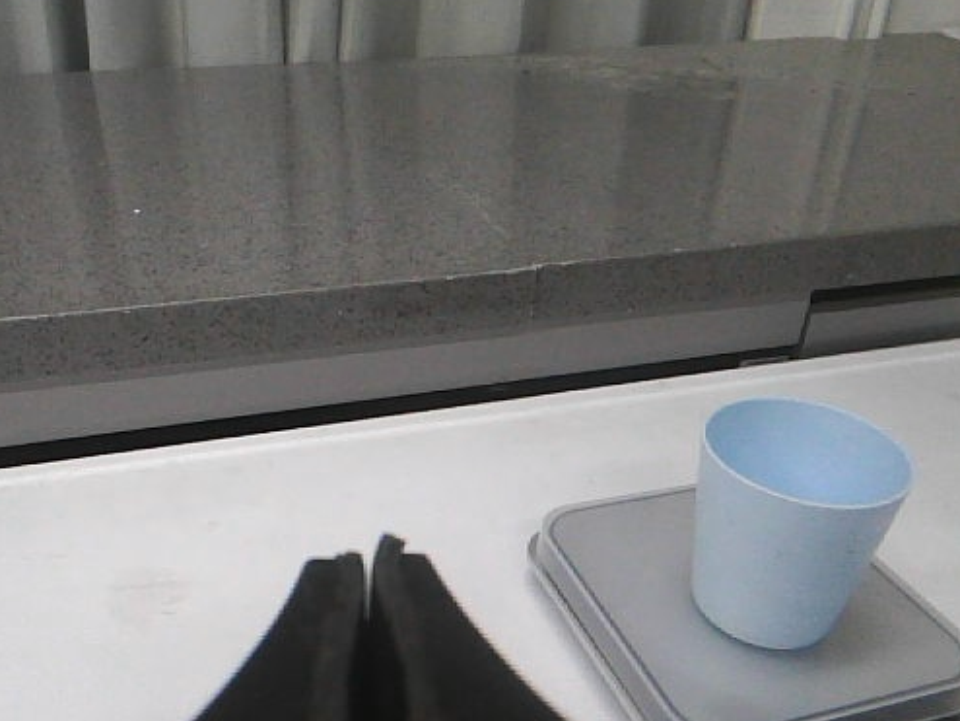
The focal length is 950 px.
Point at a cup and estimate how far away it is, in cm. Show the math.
Location: (836, 475)
Opposite edges: (722, 628), (832, 407)
Apparent span = sqrt((832 - 722)^2 + (628 - 407)^2) = 247 px
Real span ≈ 10.0 cm
Distance = focal length * real span / apparent span = 950 * 10.0 / 247 = 38.5 cm
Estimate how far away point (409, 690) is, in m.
0.087
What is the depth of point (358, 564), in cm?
12.2
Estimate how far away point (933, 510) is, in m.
0.529
